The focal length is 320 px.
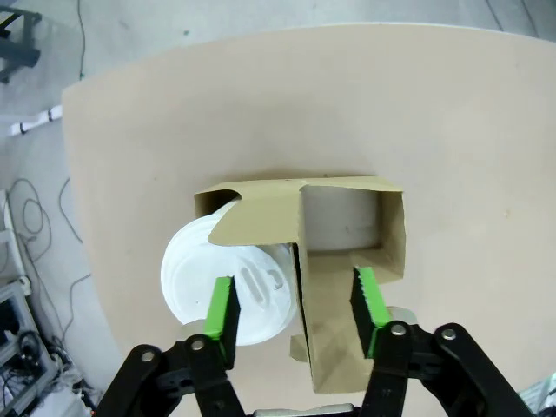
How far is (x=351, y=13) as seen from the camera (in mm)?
1129

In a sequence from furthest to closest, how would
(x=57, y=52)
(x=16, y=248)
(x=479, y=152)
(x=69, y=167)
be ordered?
(x=16, y=248)
(x=57, y=52)
(x=69, y=167)
(x=479, y=152)

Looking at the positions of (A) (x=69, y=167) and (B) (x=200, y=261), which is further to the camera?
(A) (x=69, y=167)

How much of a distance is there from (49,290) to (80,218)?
5.169 feet

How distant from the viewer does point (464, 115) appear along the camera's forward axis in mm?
320

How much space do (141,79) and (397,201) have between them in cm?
32.1

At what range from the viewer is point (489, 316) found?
1.194 feet

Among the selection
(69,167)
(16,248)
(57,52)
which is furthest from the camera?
(16,248)

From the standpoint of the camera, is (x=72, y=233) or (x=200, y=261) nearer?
(x=200, y=261)

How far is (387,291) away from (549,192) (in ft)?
0.93

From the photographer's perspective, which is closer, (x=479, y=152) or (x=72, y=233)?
(x=479, y=152)

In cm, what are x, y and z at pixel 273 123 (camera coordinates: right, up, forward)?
(-0.5, 9.8, 33.7)

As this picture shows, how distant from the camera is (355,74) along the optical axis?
12.63 inches

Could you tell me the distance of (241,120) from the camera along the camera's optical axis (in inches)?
13.30

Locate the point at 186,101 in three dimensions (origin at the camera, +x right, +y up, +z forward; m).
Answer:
(-0.105, 0.129, 0.337)

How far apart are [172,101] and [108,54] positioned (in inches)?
51.42

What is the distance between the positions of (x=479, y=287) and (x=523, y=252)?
3.41 inches

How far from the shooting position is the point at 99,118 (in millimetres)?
345

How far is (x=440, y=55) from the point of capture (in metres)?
0.31

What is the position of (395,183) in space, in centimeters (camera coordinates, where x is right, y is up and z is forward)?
(13.4, 3.3, 34.1)

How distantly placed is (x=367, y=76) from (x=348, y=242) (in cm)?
19.2

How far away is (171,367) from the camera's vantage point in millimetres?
94

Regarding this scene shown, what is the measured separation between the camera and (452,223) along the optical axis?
34.5cm
